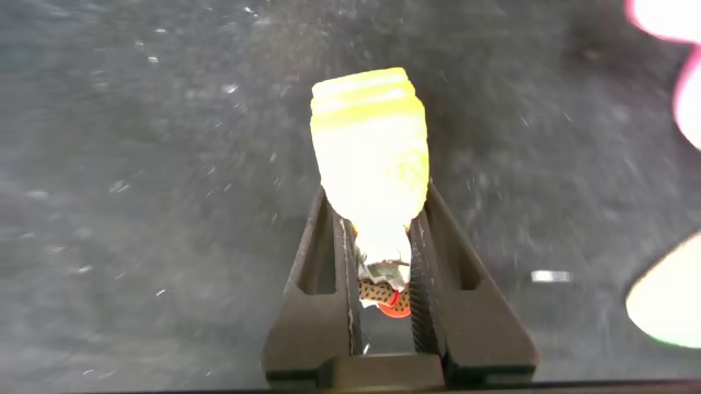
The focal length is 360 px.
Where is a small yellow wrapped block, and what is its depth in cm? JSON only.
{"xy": [369, 142], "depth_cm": 8.2}
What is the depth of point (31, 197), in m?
0.165
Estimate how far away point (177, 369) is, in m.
0.229
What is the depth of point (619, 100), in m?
0.154
